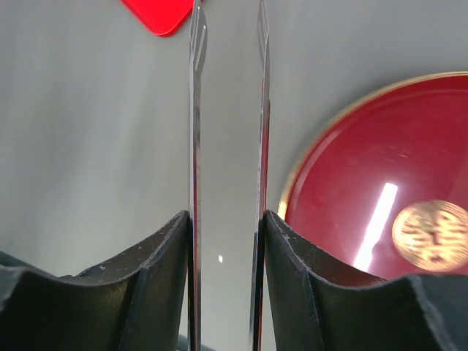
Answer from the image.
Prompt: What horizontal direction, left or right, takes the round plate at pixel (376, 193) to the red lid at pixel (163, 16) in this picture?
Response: Left.

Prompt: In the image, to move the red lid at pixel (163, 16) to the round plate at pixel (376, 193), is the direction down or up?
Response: Down.

